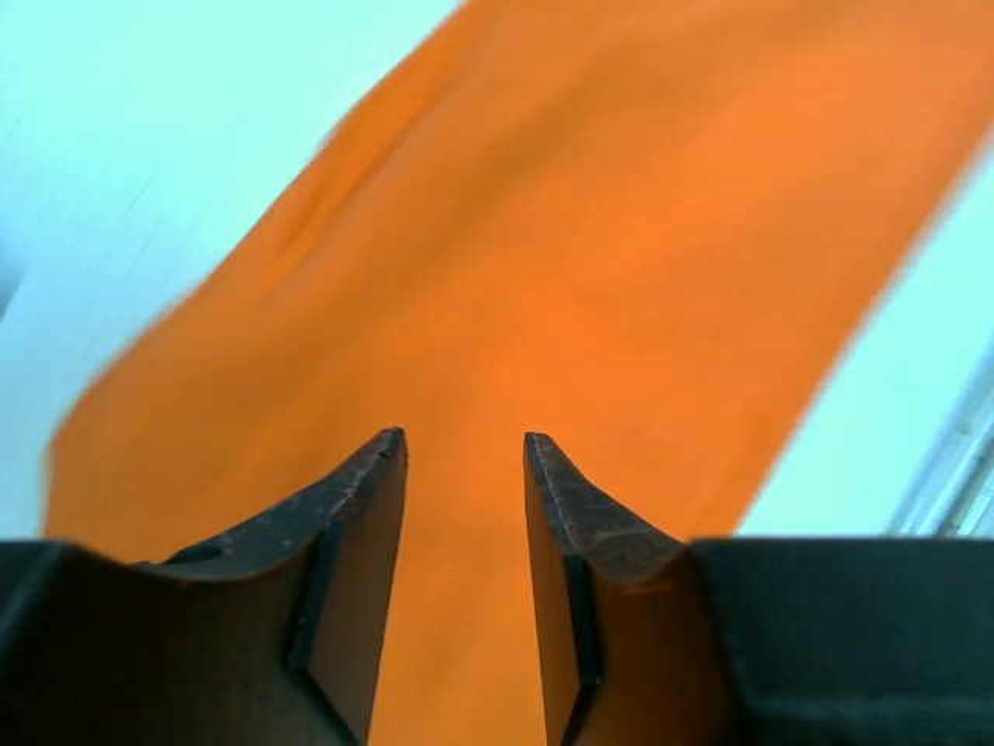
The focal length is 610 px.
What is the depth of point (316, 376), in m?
0.274
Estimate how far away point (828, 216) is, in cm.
30.8
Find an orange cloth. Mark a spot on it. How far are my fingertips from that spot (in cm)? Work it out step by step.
Where the fingertips would meet: pixel (463, 447), depth ≈ 14.9 cm
Orange cloth: pixel (609, 226), depth ≈ 29.3 cm
Forward = object depth − fingertip depth = 29.3 − 14.9 = 14.4 cm
Right of the fingertips ≈ 6.5 cm
Down from the fingertips ≈ -9.0 cm
Distance = √(forward² + right² + down²) = √(14.4² + 6.5² + (-9.0)²) = 18.2 cm
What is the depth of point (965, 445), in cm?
34.4
